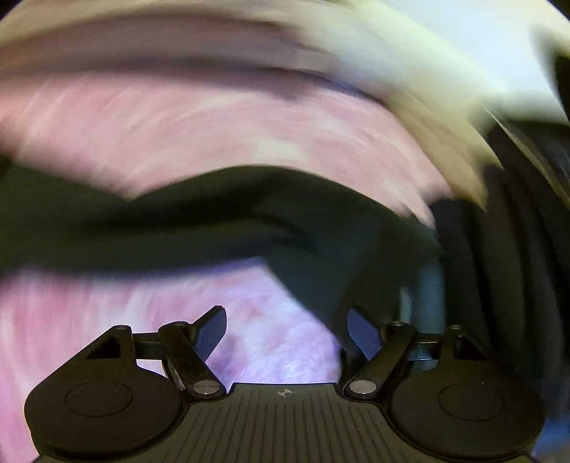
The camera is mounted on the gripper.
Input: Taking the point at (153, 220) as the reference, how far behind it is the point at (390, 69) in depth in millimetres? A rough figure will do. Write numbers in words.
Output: two hundred forty-two millimetres
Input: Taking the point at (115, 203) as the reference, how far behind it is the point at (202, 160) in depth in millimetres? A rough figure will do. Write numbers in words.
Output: fifty millimetres
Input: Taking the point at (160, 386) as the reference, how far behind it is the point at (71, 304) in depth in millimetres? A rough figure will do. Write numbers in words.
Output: one hundred eight millimetres
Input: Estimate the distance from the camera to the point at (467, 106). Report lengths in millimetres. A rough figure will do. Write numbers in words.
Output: four hundred twenty-three millimetres
